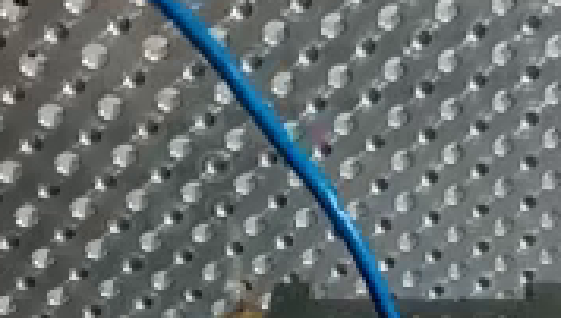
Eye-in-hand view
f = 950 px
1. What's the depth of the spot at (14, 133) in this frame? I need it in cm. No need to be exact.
35 cm
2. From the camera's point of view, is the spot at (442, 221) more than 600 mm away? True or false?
false
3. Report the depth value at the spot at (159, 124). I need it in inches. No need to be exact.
14 in
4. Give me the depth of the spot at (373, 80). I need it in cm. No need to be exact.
34 cm
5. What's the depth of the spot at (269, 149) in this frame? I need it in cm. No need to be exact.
36 cm
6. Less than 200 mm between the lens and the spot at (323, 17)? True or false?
false
